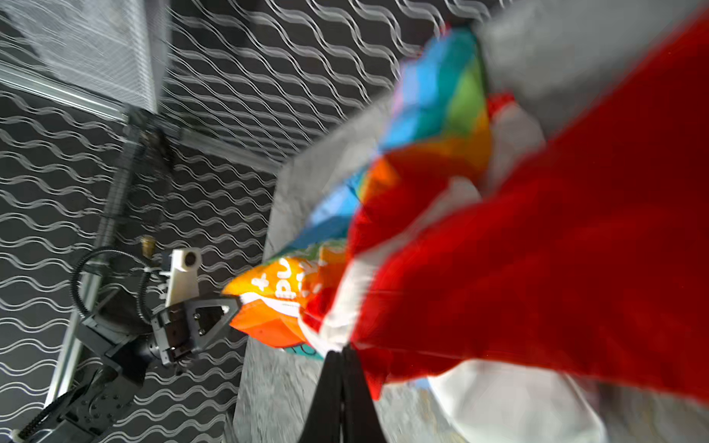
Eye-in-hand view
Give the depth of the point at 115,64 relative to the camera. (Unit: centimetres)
27.1 centimetres
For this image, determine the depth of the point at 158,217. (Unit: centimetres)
68.4 centimetres
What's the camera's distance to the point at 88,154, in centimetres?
60.9 centimetres
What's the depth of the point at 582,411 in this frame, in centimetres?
14.6 centimetres
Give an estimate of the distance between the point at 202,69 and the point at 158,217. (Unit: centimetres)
41.7 centimetres
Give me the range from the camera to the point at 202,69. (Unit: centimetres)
48.7 centimetres
